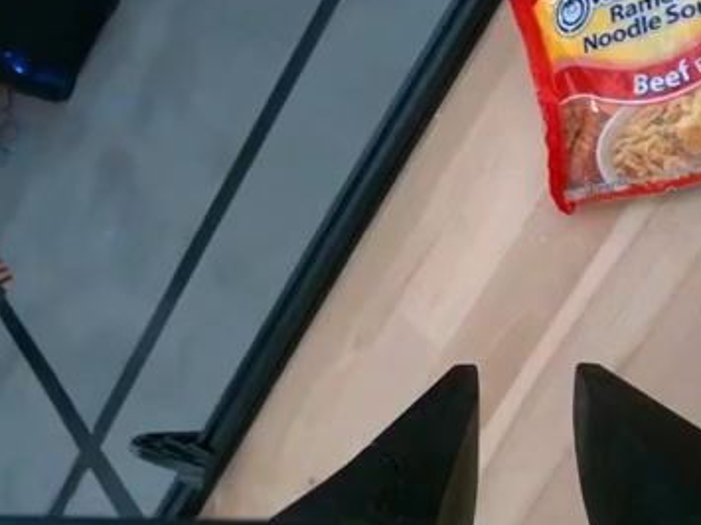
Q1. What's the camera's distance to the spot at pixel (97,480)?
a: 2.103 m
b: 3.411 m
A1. a

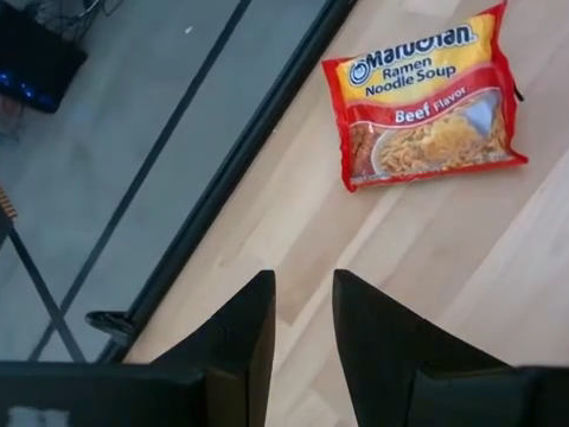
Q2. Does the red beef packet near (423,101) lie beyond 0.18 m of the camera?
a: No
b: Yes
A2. b

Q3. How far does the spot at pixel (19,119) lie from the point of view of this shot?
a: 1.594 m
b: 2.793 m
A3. b

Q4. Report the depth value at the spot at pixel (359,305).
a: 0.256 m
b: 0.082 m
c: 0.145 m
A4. b

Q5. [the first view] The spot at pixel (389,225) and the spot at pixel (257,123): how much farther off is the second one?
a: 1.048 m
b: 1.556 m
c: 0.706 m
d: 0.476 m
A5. b

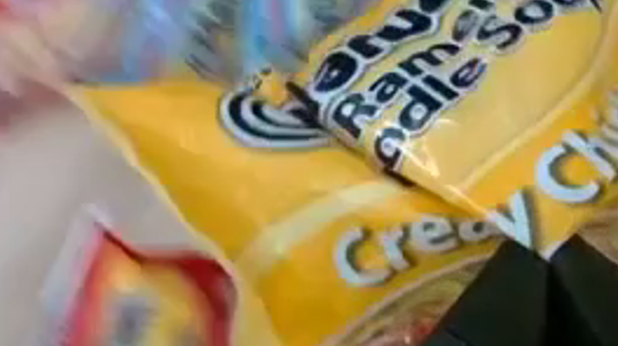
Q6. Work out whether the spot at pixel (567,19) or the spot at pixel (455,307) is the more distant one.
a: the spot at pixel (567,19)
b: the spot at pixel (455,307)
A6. a

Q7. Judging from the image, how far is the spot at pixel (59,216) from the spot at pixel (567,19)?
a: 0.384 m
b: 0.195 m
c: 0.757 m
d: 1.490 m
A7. a

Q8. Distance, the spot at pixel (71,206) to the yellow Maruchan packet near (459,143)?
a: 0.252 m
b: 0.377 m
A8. b

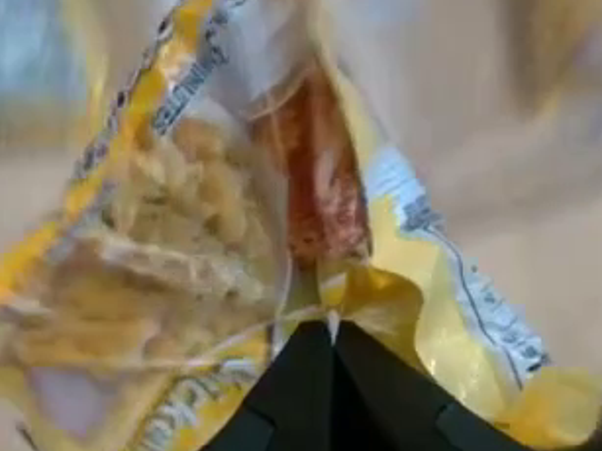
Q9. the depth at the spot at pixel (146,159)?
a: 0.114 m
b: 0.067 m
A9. a

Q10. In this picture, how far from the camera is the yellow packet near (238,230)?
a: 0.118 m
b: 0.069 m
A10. a

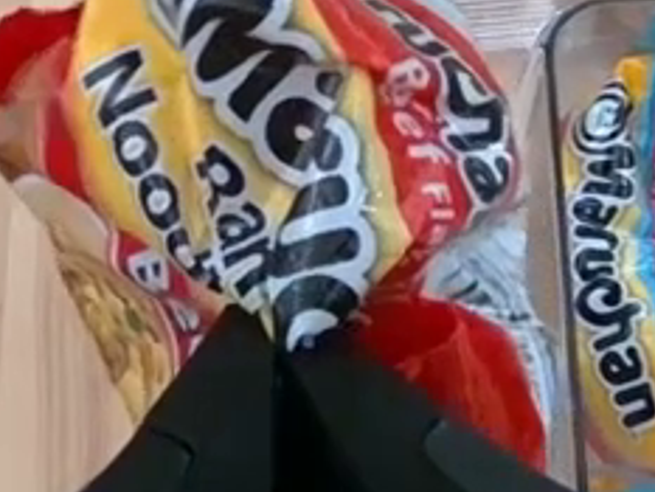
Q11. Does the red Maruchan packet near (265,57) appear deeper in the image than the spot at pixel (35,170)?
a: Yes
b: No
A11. b

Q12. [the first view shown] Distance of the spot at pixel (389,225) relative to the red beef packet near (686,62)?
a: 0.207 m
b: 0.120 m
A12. a

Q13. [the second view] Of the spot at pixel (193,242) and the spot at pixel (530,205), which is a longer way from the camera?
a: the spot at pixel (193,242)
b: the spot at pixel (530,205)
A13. a

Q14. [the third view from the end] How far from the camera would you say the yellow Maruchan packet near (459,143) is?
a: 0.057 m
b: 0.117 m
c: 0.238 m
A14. b

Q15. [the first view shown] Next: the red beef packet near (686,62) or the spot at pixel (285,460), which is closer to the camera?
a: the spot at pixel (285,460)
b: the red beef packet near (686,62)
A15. b

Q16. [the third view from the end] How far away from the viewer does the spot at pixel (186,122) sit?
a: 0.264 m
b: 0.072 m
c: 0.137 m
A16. c

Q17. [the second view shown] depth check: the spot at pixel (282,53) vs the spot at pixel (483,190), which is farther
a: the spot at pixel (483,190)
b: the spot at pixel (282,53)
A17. b

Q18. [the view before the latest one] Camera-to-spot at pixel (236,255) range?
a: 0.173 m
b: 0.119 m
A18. b

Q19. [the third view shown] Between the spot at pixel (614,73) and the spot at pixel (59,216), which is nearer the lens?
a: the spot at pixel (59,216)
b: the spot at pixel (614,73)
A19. b

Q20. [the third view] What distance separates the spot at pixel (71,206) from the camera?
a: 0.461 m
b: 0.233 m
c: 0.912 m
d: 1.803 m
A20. a

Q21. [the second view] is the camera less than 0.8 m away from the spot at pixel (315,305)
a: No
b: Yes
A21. b

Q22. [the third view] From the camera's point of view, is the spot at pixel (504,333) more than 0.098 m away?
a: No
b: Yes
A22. a

